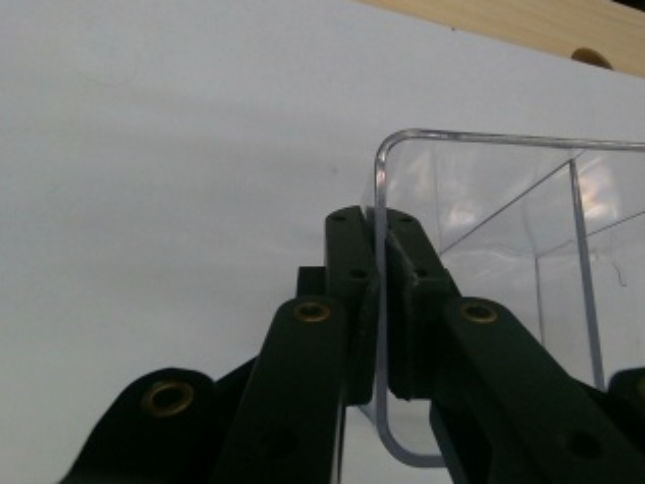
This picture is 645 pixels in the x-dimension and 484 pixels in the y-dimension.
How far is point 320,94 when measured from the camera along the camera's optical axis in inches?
9.09

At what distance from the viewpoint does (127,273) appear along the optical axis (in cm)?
18.1

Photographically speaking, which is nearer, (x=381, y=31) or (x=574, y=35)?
(x=381, y=31)

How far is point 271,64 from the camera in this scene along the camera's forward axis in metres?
0.23

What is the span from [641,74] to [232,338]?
0.39 meters

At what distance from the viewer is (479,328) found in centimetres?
7.0

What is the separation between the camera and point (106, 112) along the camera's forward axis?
7.70 inches

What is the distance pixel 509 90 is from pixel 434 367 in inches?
9.41

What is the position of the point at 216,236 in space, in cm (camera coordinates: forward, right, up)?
(19.5, -4.6, 0.2)

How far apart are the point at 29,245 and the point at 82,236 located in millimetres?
18

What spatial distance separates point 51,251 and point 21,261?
0.01m

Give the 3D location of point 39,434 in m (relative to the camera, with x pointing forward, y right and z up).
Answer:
(0.158, -0.100, -0.068)

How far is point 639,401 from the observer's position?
0.06 metres

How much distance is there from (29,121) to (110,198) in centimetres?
4.6

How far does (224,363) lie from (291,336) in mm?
123

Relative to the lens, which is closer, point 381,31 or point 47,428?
point 47,428

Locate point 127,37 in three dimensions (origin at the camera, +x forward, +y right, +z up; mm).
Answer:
(208, -91, 95)

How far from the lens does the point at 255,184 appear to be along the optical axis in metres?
0.21

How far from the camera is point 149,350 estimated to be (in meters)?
0.17

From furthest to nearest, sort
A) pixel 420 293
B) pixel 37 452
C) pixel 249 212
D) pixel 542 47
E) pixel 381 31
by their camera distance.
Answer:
pixel 542 47 → pixel 381 31 → pixel 249 212 → pixel 37 452 → pixel 420 293

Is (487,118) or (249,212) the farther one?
(487,118)

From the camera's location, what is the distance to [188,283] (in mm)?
187

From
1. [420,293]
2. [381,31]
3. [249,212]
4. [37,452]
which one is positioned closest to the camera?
[420,293]
